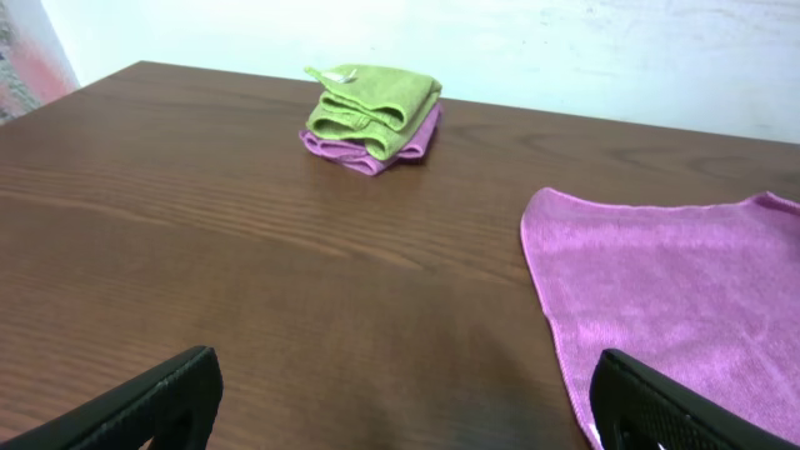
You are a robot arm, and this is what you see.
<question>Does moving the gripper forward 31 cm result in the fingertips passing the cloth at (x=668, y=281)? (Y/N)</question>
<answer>Y.</answer>
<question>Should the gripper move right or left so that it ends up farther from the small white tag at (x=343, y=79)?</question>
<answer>right</answer>
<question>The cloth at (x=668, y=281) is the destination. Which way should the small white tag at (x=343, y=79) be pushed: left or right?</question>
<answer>right</answer>
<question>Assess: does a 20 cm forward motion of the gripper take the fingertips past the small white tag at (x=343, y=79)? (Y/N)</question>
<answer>N.</answer>
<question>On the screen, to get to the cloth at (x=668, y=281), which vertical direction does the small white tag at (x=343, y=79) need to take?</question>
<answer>down</answer>
